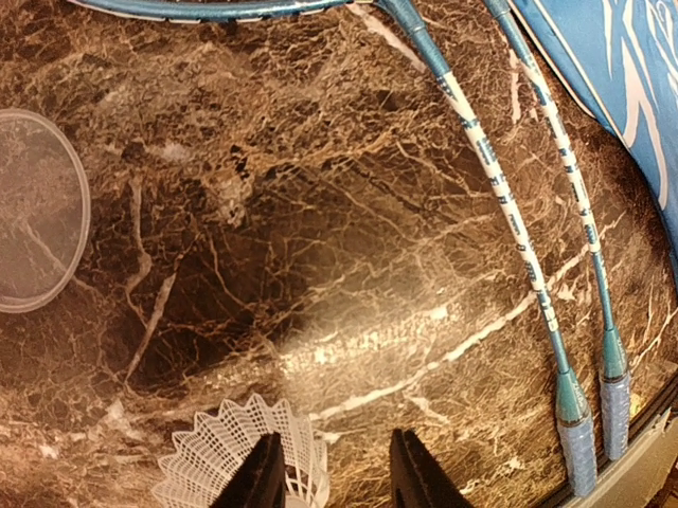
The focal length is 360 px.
Work out whether the surface at (605, 147) or the surface at (367, 69) is the more distant one. Use a full sentence.
Answer: When the surface at (605, 147) and the surface at (367, 69) are compared by camera distance, the farther is the surface at (605, 147).
Tell me the distance between the surface at (123, 92) and the surface at (410, 43). (in mm) Use a full sentence.
Answer: The estimated distance from the surface at (410, 43) to the surface at (123, 92) is 107 mm.
Tell me which of the surface at (264, 494) and the surface at (123, 92) is more distant from the lens. Use a full sentence.
Answer: Of the surface at (264, 494) and the surface at (123, 92), the more remote from the camera is the surface at (123, 92).
